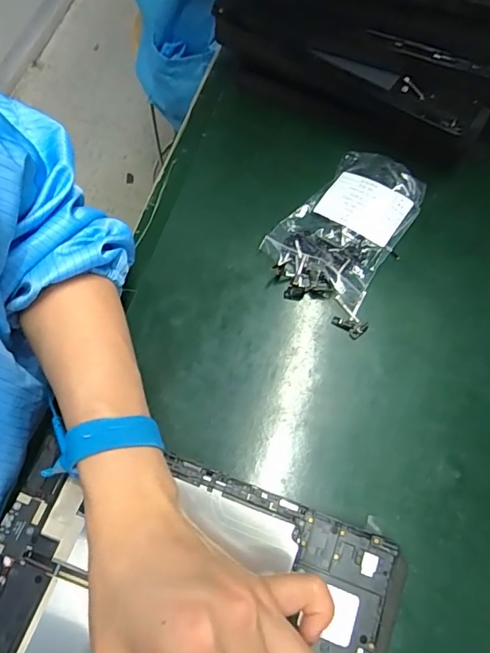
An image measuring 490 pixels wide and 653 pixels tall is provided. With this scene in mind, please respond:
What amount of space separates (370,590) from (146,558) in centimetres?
15.9

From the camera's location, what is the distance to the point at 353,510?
32.9 centimetres

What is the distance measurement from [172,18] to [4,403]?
0.715 m

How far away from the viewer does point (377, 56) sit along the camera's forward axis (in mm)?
375

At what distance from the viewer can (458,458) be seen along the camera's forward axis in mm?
343

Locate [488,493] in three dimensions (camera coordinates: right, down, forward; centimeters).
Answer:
(17.3, 11.9, 33.4)

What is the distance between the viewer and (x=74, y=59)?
1681mm

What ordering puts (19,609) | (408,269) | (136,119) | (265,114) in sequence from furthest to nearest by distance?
(136,119) > (265,114) > (408,269) > (19,609)

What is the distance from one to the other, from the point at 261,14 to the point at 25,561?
433 millimetres

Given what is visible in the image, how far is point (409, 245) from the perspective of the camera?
0.405 m

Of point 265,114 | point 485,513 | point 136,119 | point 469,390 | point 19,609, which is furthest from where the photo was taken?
point 136,119

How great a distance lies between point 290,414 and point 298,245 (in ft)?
0.470

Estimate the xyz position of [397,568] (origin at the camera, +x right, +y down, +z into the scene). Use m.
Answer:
(0.096, 0.153, 0.296)

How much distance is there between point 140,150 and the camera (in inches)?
55.32

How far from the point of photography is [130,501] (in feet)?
0.775

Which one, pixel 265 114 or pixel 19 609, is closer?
pixel 19 609

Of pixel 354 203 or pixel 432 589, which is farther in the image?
pixel 354 203

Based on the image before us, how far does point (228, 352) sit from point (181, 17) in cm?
61.9

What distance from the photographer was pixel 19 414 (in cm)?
27.6

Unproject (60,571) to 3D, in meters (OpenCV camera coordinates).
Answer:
(-0.114, 0.152, 0.290)

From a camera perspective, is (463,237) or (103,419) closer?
(103,419)

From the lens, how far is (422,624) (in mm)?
305

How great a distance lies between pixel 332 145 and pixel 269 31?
11.0cm
